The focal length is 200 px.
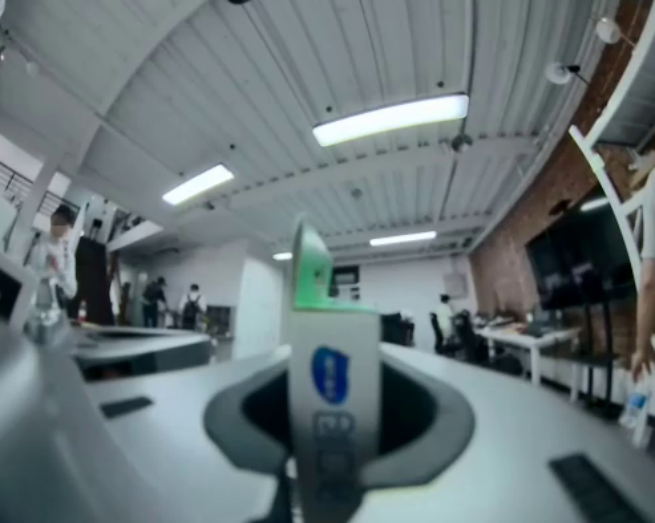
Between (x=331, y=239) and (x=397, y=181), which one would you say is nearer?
(x=397, y=181)

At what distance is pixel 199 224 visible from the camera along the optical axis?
3706 mm

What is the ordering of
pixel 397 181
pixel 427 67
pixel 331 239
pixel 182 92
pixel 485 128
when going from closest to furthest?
pixel 427 67 < pixel 182 92 < pixel 485 128 < pixel 397 181 < pixel 331 239

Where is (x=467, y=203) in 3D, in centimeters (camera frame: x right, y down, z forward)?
(246.6, -99.4, 293.2)

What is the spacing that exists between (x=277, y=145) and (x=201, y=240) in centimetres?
364.9

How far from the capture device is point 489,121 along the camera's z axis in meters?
1.384

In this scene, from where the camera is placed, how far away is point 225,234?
4.141m

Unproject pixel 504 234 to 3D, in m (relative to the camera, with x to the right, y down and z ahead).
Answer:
(2.929, -0.400, 2.562)

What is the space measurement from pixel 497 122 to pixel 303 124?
82.06 inches

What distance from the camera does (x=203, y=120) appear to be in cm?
155.0

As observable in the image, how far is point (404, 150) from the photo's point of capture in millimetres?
1928

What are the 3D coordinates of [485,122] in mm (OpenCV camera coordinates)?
(1654, -1441, 1416)

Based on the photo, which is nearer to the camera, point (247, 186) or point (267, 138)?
point (267, 138)

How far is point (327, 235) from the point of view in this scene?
4.345 m

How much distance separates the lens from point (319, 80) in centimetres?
125.1

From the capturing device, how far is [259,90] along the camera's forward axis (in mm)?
1326

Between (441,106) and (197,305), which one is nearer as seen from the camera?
(441,106)

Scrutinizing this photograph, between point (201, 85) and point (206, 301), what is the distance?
401.6 cm

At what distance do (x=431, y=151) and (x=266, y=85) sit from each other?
5.852 feet

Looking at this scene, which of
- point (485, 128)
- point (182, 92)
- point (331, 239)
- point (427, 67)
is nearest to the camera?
point (427, 67)

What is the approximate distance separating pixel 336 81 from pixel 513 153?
2041 mm

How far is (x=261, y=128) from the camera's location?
1723mm

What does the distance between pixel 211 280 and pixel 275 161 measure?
10.606ft
